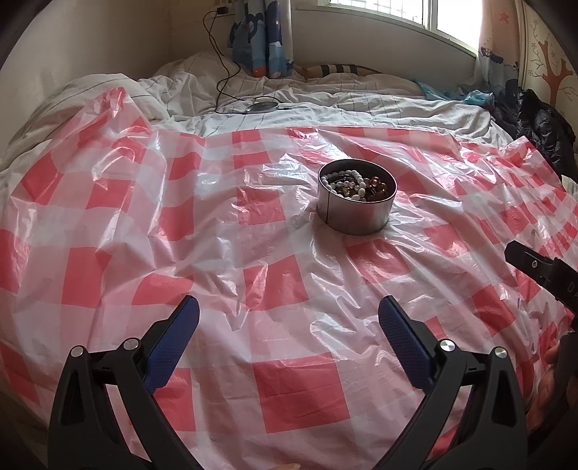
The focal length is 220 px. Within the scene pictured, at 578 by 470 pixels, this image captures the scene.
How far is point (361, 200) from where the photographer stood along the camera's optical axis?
9.66 inches

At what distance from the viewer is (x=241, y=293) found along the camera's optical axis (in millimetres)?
199

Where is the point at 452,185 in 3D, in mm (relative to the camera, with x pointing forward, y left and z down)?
(312, -296, -90)

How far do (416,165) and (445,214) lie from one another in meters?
0.135

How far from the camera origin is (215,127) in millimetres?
508

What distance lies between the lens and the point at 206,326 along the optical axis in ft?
0.541

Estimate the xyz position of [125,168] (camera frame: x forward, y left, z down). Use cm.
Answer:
(23.1, 21.6, -9.0)

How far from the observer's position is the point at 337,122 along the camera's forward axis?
48.5cm

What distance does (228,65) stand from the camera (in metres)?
0.678

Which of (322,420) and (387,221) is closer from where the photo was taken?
(322,420)

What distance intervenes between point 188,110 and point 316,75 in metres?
0.599

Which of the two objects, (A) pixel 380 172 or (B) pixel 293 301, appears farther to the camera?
(A) pixel 380 172

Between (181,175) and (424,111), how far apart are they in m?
0.811

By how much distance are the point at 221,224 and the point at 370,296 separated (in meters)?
0.178

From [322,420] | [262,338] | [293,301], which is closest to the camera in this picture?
[322,420]

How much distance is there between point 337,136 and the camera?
413 mm

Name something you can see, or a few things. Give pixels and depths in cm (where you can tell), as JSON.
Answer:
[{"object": "white bead bracelet", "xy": [343, 184]}, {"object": "black cable", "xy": [227, 77]}, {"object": "red-and-white checked plastic sheet", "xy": [282, 383], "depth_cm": 13.0}]

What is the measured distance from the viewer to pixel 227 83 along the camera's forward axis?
680mm
